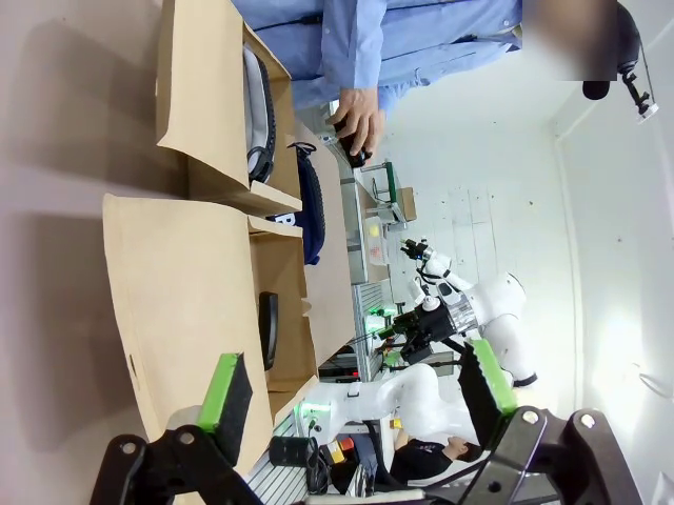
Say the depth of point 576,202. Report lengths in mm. The z-distance from the camera to point 576,202 is 2933 mm.
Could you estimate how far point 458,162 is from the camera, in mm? From where the picture was taken, point 458,162 is about 3396 mm away.
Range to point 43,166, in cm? Point 43,166 is at a depth of 23.6 cm.
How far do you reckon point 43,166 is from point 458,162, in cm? Going straight from point 43,166 to point 458,162 covers 354.5 cm.
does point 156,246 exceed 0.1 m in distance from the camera Yes
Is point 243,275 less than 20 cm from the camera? No
